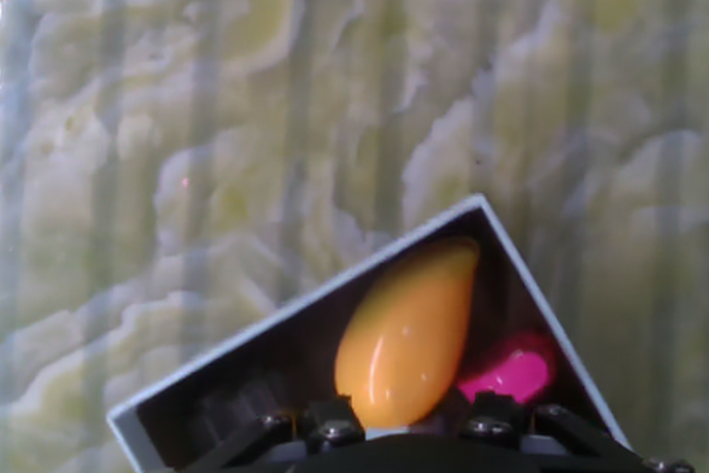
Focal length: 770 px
**What is the maximum extent of the mango-like fruit near (404, 344) in cm? Just the number.**
7.3

**Please work out how wide the mango-like fruit near (404, 344) is. (Unit: cm) Just the number.**
4.3

